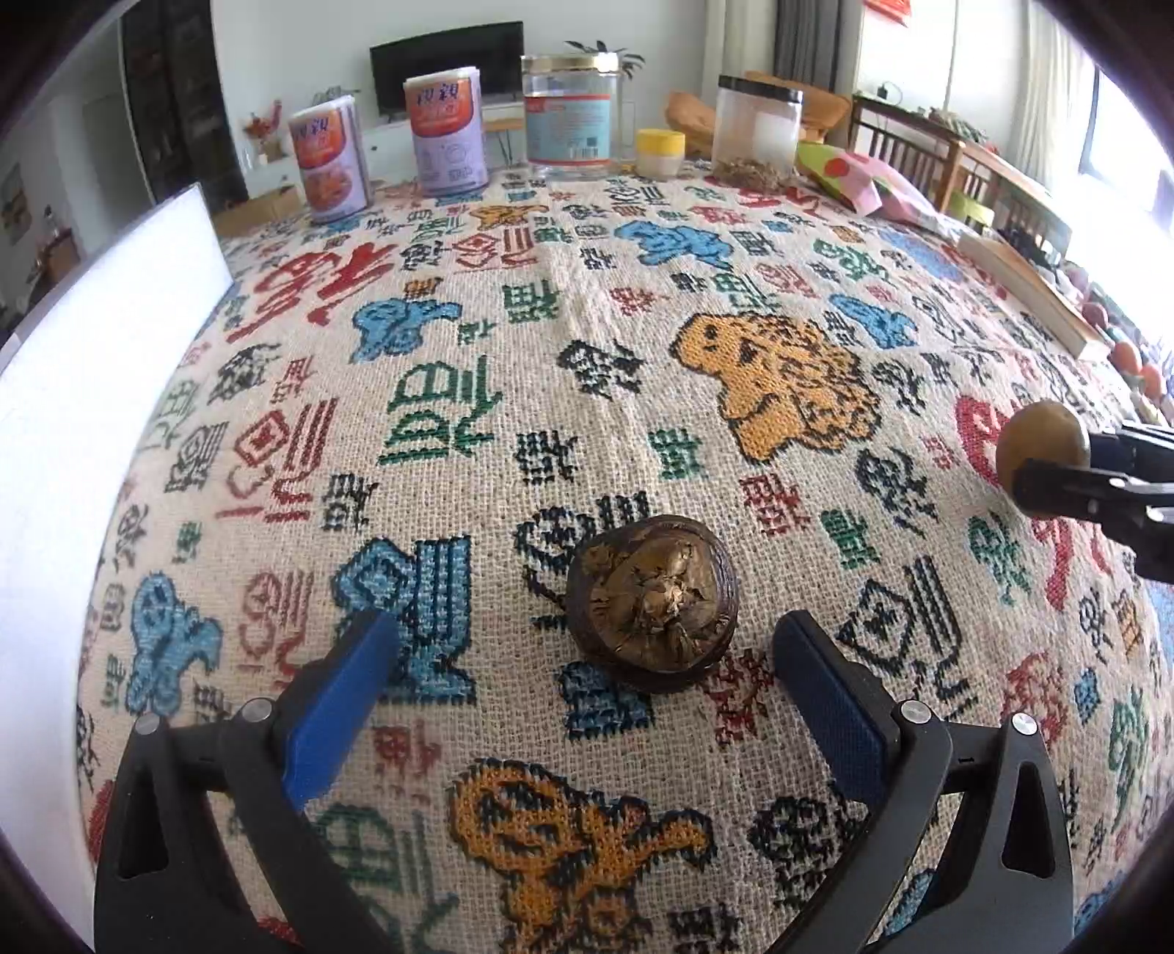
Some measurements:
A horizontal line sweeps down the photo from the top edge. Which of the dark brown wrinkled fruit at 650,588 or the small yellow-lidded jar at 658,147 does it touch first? The small yellow-lidded jar
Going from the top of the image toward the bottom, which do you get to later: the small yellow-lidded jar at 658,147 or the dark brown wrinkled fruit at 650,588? The dark brown wrinkled fruit
